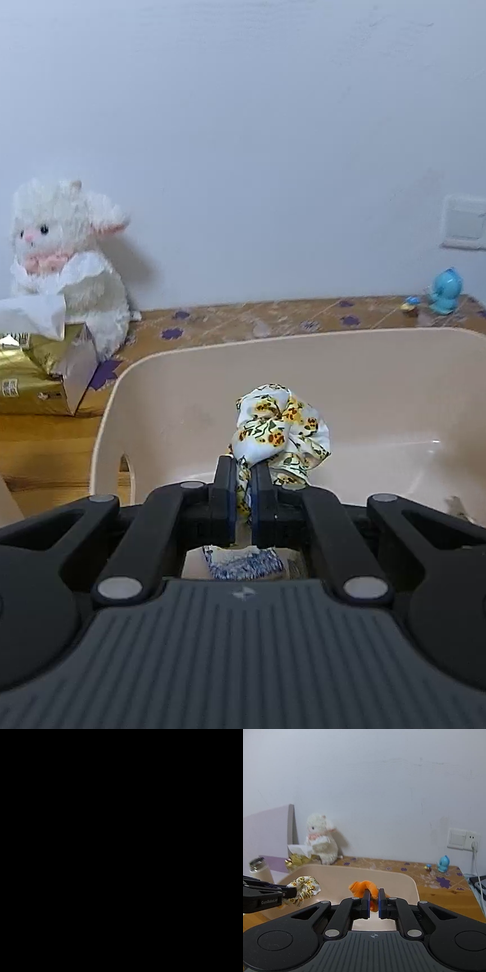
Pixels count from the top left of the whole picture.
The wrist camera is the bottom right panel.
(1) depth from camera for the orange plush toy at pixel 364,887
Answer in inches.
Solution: Depth: 5.1in.
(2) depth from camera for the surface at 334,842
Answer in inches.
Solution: Depth: 23.7in.
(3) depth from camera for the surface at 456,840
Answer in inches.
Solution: Depth: 19.6in.
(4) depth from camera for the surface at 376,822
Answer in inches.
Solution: Depth: 22.6in.
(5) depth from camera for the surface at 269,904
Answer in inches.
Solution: Depth: 4.9in.
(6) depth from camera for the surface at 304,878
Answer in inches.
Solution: Depth: 9.0in.
